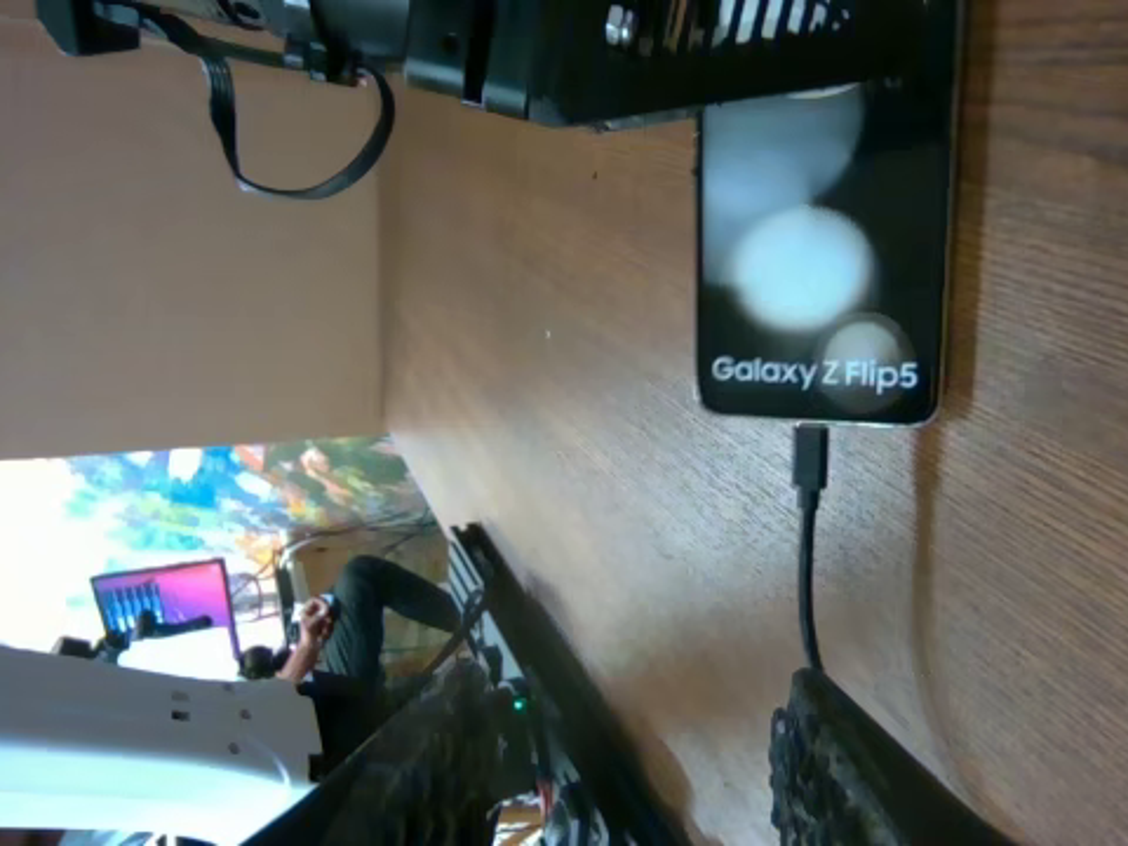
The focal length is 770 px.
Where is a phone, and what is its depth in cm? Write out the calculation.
Position in the image: (828, 163)
Edge pixels: (700, 202), (951, 214)
Apparent size = √((951 - 700)² + (214 - 202)²) = 251 px
True size ≈ 7.3 cm
Distance = focal length × true size / apparent size = 770 × 7.3 / 251 = 22.4 cm
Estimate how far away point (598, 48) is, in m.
0.146
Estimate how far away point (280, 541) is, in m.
2.450
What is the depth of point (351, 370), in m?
0.858
